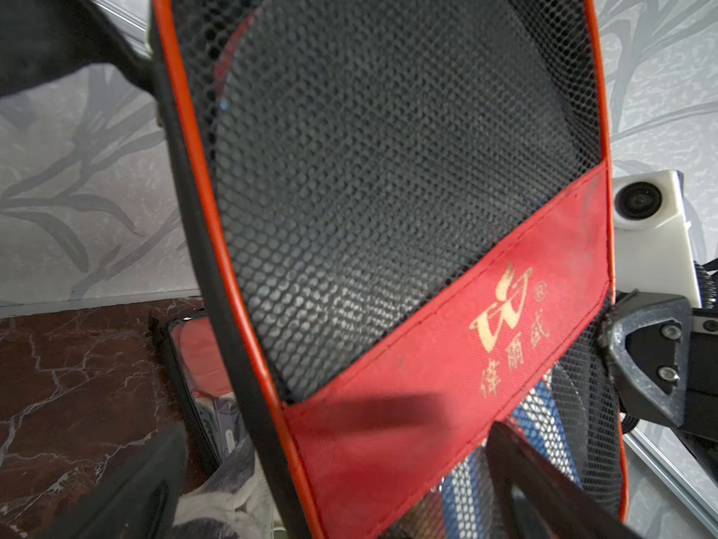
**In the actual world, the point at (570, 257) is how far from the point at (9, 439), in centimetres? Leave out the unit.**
54.0

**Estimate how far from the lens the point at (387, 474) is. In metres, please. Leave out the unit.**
0.090

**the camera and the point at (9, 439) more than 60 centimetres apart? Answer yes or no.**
No.

